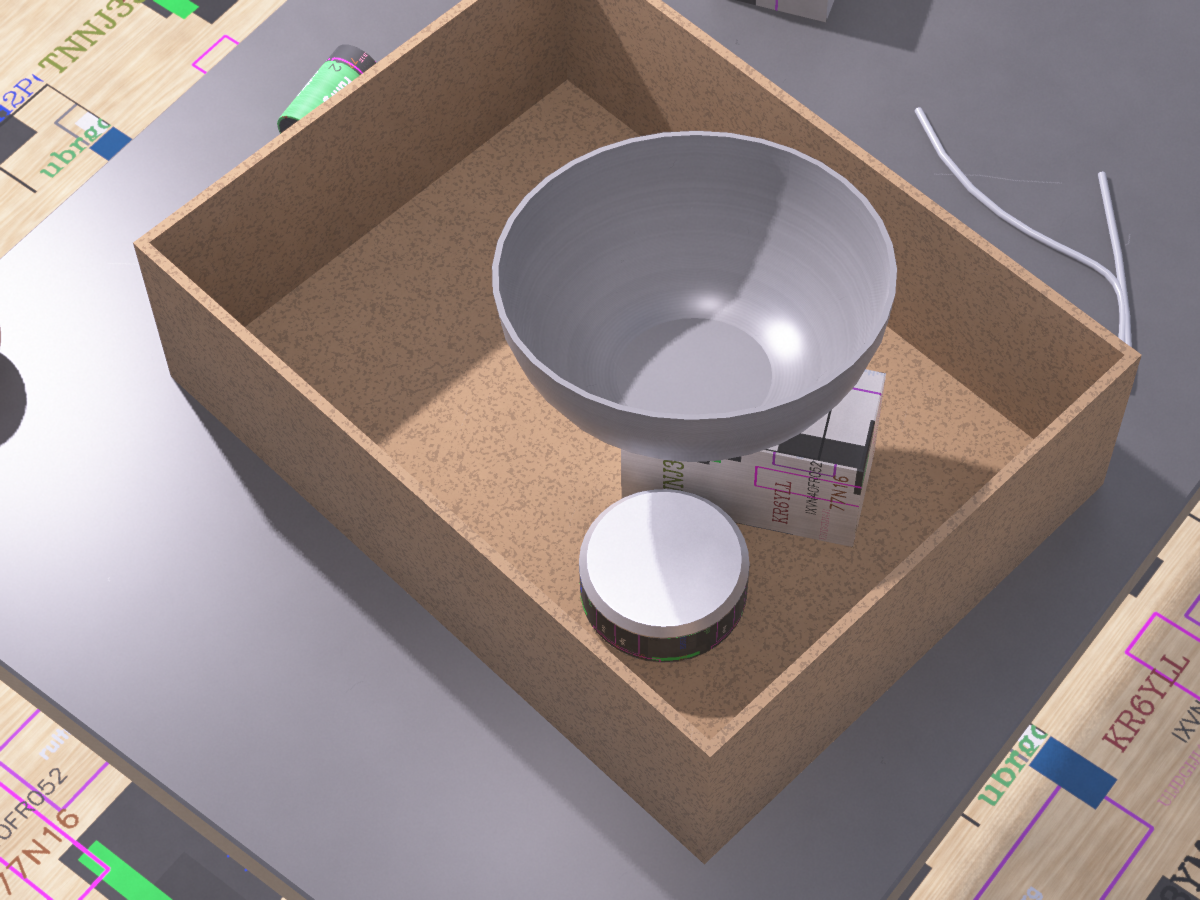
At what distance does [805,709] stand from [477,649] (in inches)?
7.18

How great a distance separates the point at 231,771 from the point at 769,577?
0.943 ft

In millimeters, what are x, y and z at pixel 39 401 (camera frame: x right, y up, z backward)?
(-301, 26, -1355)

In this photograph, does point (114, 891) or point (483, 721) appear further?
point (114, 891)

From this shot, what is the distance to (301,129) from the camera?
129.8 cm

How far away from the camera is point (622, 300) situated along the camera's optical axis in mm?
1278

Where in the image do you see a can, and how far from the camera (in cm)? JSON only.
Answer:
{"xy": [663, 575], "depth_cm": 124.9}

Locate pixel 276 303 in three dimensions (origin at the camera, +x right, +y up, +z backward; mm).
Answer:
(-177, 80, -1384)

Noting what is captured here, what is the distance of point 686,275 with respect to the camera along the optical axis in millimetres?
1285

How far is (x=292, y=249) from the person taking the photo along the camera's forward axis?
4.469 ft

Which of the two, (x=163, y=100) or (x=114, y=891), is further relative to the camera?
(x=163, y=100)

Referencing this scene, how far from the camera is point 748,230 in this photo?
1.28m

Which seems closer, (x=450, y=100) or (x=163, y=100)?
(x=450, y=100)

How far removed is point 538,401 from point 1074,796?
996 mm

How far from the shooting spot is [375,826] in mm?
1221

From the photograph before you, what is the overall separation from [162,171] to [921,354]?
443 mm

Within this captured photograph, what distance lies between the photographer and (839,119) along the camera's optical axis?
1.45m

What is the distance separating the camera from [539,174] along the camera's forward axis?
142.9cm
